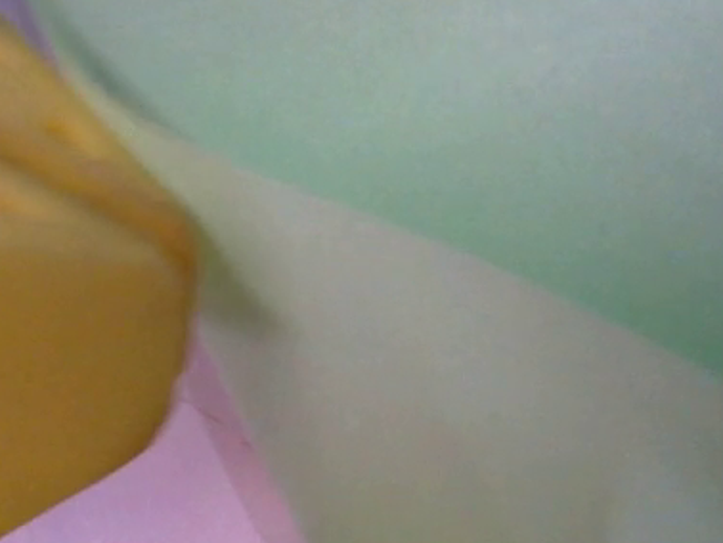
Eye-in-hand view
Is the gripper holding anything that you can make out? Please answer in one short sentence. I can't make out anything being held, as no gripper fingers are clearly recognisable in this blurry close-up.
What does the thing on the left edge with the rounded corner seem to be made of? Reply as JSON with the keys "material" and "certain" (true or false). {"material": "smooth plastic", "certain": false}
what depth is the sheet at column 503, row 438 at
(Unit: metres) Approximately 0.068 m.
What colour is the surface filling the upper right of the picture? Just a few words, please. Pale, greyish green
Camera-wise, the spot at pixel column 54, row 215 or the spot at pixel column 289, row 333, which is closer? The spot at pixel column 54, row 215 is nearer the lens.
